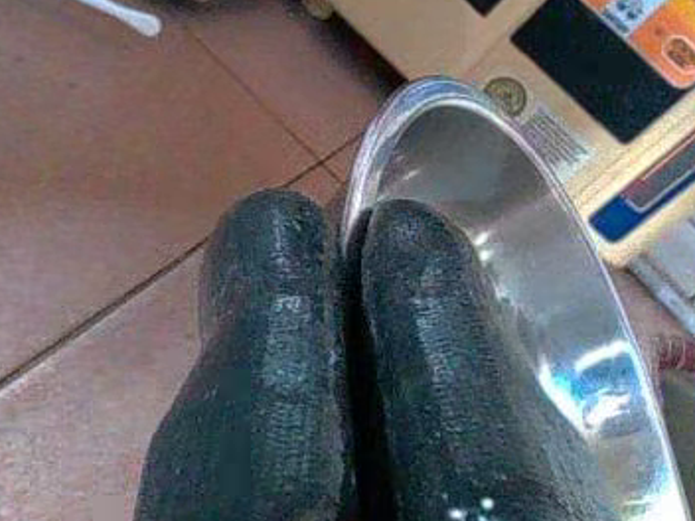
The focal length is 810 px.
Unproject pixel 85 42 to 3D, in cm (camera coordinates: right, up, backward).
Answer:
(-8.3, 6.9, -24.2)

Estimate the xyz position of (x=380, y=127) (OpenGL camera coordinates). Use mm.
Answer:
(5, 21, -126)

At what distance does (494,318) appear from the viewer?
75mm

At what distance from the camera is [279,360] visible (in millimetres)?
67

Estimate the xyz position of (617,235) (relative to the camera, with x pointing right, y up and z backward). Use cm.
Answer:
(12.4, 1.2, -37.6)

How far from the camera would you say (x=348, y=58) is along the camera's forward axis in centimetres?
38.5

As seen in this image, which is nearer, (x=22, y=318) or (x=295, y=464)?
(x=295, y=464)

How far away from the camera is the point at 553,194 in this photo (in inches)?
7.82

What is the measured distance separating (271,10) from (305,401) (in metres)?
0.322

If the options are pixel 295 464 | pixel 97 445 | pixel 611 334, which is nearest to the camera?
pixel 295 464

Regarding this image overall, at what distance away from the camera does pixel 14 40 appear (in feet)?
0.713

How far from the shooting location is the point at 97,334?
0.560 ft

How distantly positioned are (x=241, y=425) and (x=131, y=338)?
0.122 metres

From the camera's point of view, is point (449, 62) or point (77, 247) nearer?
point (77, 247)

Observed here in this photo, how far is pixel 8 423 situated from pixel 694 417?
1.373 feet

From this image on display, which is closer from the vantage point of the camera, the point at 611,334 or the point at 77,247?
the point at 77,247

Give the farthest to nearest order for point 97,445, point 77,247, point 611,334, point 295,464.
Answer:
point 611,334
point 77,247
point 97,445
point 295,464

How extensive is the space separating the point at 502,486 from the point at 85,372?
4.82 inches

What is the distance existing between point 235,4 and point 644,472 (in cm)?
24.0

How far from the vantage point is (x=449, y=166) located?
18.5cm

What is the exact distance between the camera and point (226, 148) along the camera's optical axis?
258mm

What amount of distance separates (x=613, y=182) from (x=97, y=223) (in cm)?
25.1

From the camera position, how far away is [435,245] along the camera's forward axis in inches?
3.35
